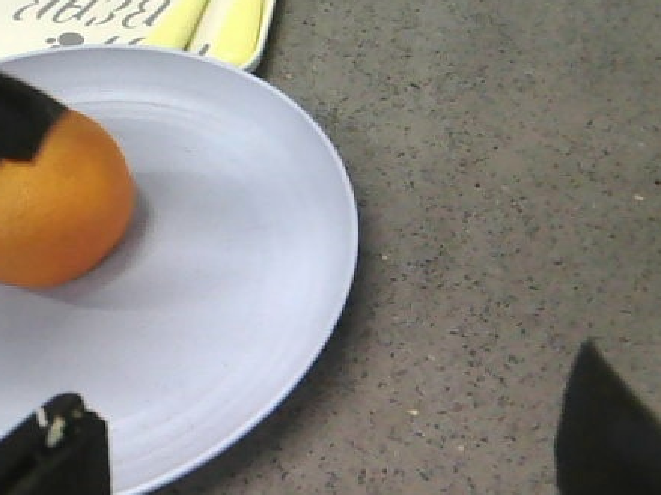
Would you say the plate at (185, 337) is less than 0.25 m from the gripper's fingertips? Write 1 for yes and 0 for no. 1
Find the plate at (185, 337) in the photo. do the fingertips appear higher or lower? lower
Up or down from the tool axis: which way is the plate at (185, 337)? down
